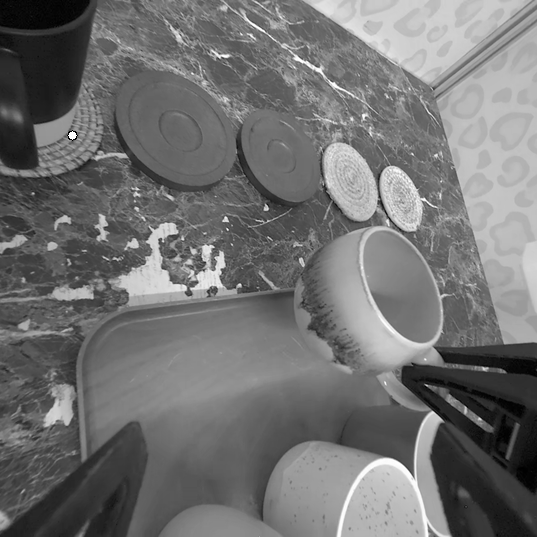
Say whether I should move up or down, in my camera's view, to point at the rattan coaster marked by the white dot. Up.
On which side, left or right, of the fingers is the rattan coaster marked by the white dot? Left.
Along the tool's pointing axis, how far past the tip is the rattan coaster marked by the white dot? ~18.8 centimetres.
